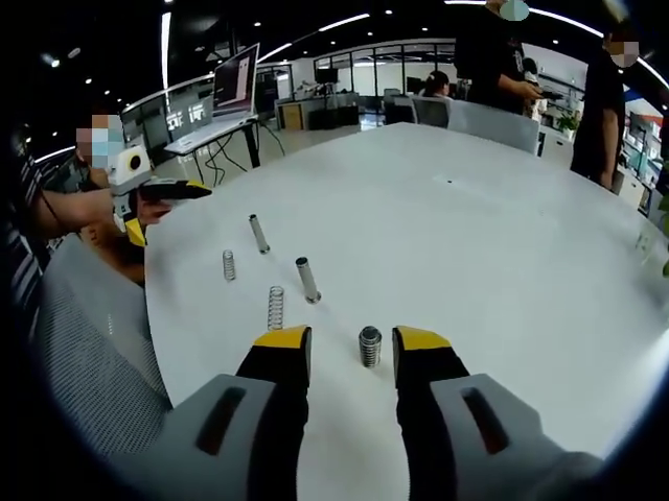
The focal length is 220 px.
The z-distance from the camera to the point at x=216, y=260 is 11.8 in.
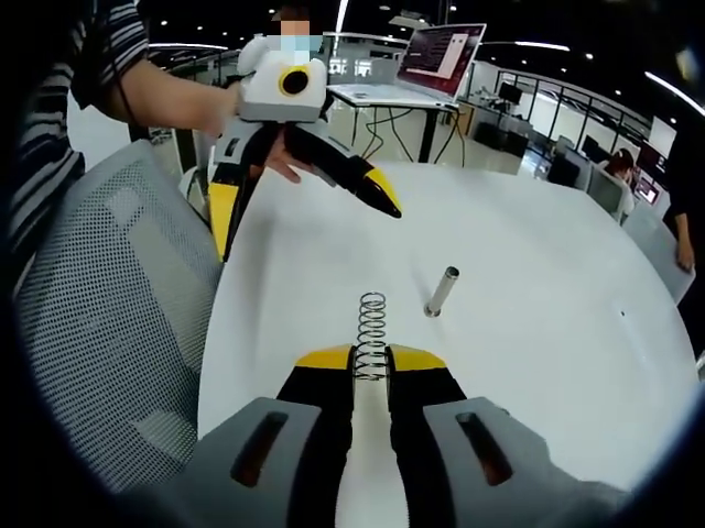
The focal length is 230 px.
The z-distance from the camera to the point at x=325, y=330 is 7.9 in.
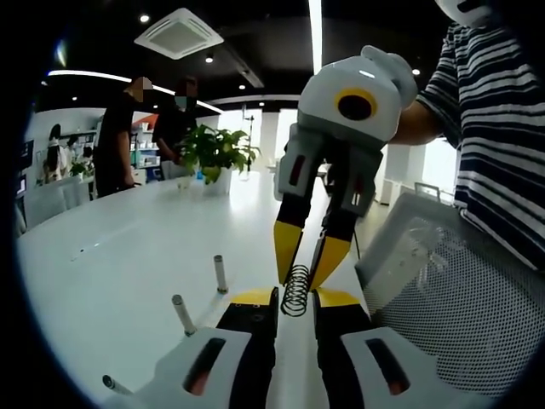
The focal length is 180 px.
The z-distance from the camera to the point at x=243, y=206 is 25.3 in.
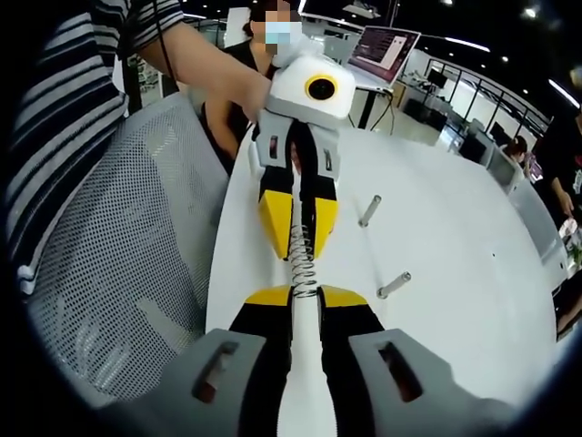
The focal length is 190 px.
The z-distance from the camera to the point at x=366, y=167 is 17.3 in.
